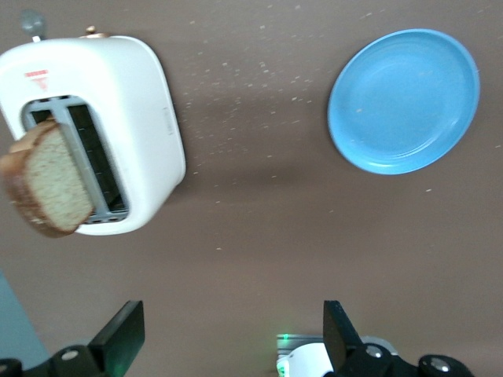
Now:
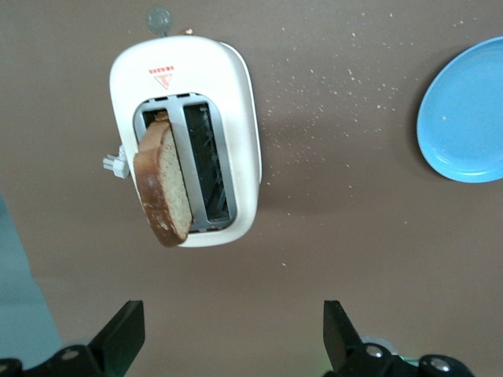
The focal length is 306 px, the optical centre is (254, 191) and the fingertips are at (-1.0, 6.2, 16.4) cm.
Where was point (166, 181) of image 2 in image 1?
[39, 179]
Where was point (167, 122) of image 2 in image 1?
[53, 123]
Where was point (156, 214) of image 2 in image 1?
[26, 210]
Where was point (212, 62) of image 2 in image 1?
[88, 65]
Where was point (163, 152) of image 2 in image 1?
[37, 153]
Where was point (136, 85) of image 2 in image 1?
[15, 87]
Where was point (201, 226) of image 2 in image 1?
[102, 217]
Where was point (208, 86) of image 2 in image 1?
[86, 88]
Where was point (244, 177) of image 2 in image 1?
[133, 174]
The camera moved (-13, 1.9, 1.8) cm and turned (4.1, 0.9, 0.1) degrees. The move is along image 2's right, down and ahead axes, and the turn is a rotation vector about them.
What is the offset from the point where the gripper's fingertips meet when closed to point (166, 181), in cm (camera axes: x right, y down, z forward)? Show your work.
Match in image 1: (39, 179)
Lens distortion: small
Corrected for the turn = (39, 179) rotated by (-4.1, -0.9, -0.1) degrees = (32, 201)
Parallax in x = 32 - 166 = -134 px
Pixels from centre = 32 - 254 = -222 px
Depth = (focal length * move right - pixels from centre * move ahead) / parallax = (306 * (-13) - (-222) * 1.8) / (-134) = (-3978 - (-399.6)) / (-134) = -3578.4 / (-134) = 26.7 cm
Right of the camera = (x - centre x) * depth / focal length = (166 - 254) * 26.7 / 306 = -7.7 cm
Down from the camera = (y - centre y) * depth / focal length = (181 - 191) * 26.7 / 306 = -0.9 cm
Offset = (right, down, depth) - fingertips = (-7.7, -0.9, 26.7) - (-1.0, 6.2, 16.4) = (-6.7, -7.1, 10.3) cm
Between the fingers? no
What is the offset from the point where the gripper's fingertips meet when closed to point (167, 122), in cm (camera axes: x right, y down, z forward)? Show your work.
Match in image 1: (53, 123)
Lens distortion: small
Corrected for the turn = (53, 123) rotated by (-4.1, -0.9, -0.1) degrees = (49, 145)
Parallax in x = 49 - 167 = -118 px
Pixels from centre = 49 - 254 = -205 px
Depth = (focal length * move right - pixels from centre * move ahead) / parallax = (306 * (-13) - (-205) * 1.8) / (-118) = (-3978 - (-369)) / (-118) = -3609 / (-118) = 30.6 cm
Right of the camera = (x - centre x) * depth / focal length = (167 - 254) * 30.6 / 306 = -8.7 cm
Down from the camera = (y - centre y) * depth / focal length = (122 - 191) * 30.6 / 306 = -6.9 cm
Offset = (right, down, depth) - fingertips = (-8.7, -6.9, 30.6) - (-1.0, 6.2, 16.4) = (-7.7, -13.1, 14.2) cm
Between the fingers? no
